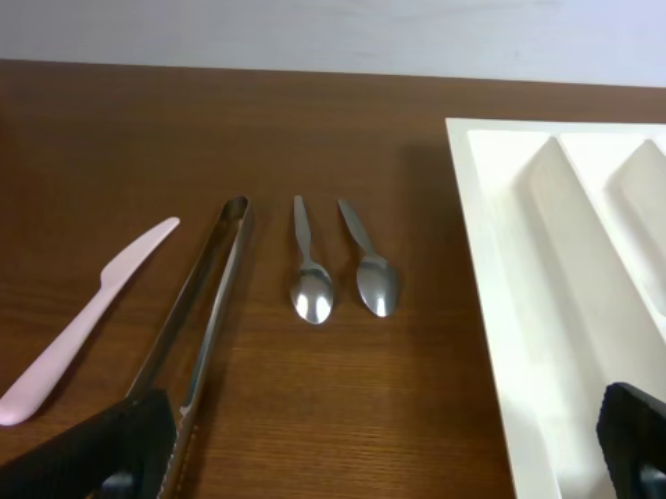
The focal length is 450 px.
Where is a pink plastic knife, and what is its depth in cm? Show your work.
Pixel: (83, 326)
Opposite edges: (2, 426), (166, 218)
Span in pixels = sqrt((166 - 2)**2 + (426 - 218)**2) = 265 px
True span ~ 17.0 cm
Distance from the camera = focal length * true span / span in pixels = 450 * 17.0 / 265 = 28.9 cm
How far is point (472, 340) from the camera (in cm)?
28.2
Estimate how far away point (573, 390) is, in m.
0.259
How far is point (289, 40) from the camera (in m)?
0.559
